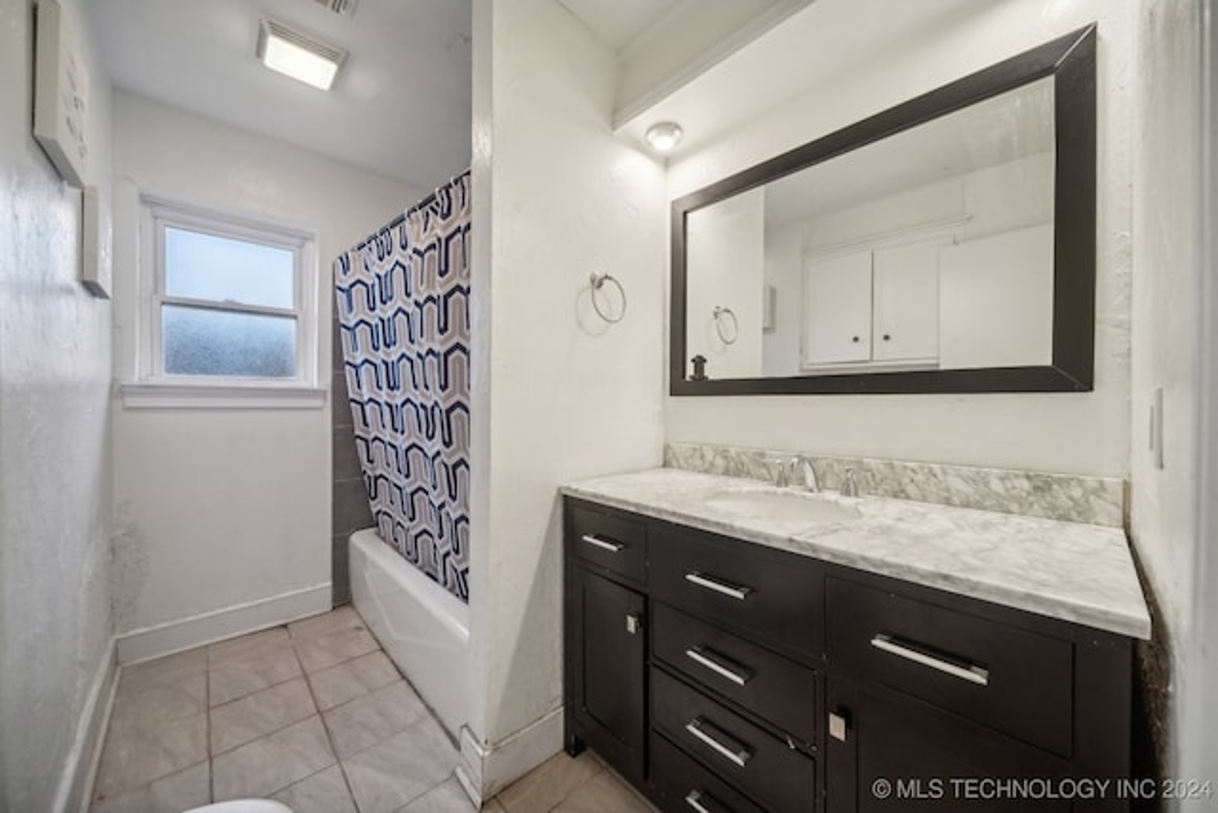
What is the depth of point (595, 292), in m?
1.599
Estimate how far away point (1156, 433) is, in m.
0.718
